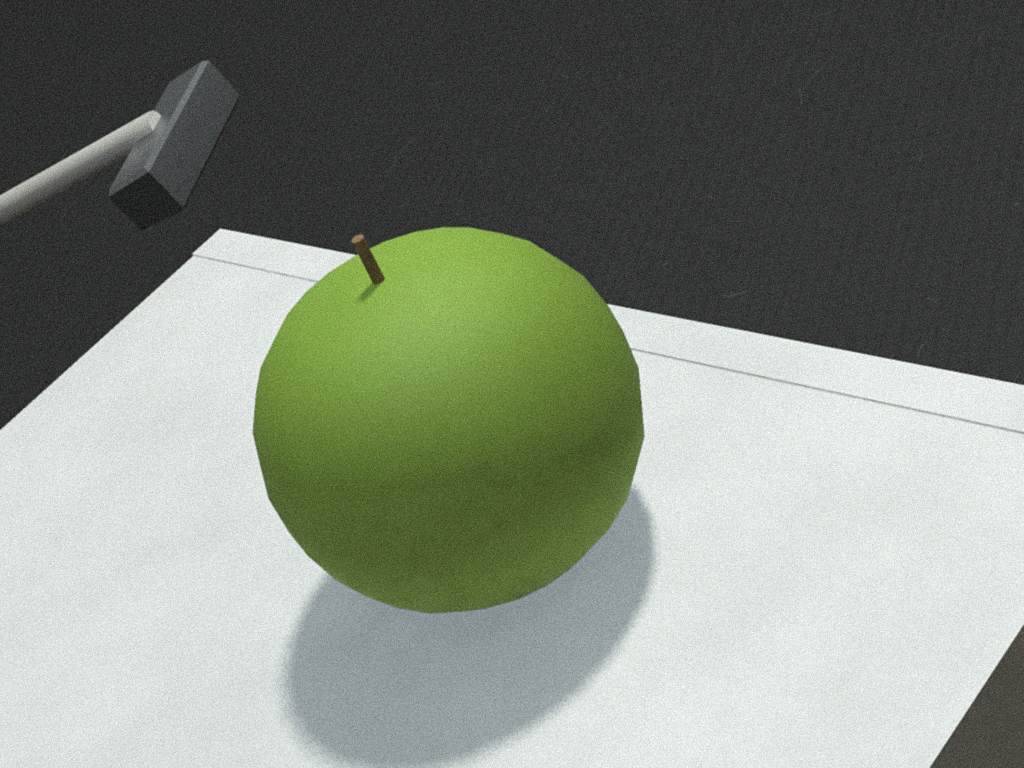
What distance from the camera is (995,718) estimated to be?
12.70 inches

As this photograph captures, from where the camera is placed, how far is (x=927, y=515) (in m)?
0.353

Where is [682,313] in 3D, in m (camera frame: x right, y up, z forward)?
(0.098, 0.040, 1.043)

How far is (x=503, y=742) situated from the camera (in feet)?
1.141

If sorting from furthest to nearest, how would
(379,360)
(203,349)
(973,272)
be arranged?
(973,272), (203,349), (379,360)

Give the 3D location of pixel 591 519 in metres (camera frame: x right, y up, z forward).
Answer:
(0.015, -0.026, 0.350)

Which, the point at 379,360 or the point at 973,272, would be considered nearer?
the point at 379,360

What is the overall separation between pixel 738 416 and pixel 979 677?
9.5 cm

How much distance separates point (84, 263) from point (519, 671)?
106.5 centimetres

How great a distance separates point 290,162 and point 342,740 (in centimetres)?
104.1

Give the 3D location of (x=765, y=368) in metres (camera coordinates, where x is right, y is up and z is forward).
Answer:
(0.056, 0.003, 0.404)

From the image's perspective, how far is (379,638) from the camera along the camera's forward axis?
1.258 feet

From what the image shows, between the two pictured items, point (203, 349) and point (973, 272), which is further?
point (973, 272)

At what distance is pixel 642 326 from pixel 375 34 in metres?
1.101

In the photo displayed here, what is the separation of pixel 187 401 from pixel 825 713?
0.718 ft

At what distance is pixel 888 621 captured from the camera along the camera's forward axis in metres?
0.336

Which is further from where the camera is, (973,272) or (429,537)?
(973,272)

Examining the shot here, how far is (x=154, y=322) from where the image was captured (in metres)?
0.521

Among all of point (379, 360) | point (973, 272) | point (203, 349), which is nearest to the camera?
point (379, 360)

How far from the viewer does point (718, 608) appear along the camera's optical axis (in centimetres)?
35.4

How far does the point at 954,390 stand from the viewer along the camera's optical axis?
1.236ft

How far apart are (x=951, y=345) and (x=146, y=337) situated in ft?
1.754

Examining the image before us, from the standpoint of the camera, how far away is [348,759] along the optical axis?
35.9 cm
